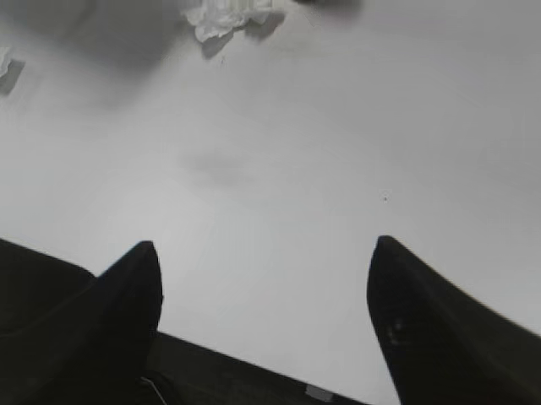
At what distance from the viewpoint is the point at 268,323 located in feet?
0.97

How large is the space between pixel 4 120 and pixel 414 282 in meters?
0.38

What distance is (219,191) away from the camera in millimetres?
336

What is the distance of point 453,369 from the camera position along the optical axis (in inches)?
2.91

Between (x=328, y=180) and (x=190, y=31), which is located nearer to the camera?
(x=328, y=180)

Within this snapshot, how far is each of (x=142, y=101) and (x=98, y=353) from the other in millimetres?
319

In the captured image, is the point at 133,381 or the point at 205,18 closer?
the point at 133,381

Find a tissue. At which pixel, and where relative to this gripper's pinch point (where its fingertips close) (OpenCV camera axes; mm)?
[226,15], offset (-42, -188, 273)

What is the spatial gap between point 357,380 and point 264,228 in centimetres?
12.5

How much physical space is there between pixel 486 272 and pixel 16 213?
364 mm

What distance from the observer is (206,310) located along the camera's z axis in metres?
0.30

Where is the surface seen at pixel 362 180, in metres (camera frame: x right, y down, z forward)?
(0.075, -0.005, 0.347)

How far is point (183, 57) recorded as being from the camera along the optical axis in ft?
1.28

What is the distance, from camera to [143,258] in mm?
104

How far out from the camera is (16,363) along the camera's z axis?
6.5cm

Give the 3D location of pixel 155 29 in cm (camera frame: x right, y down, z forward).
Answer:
(-11.3, -15.2, 40.2)

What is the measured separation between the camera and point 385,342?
0.358 feet
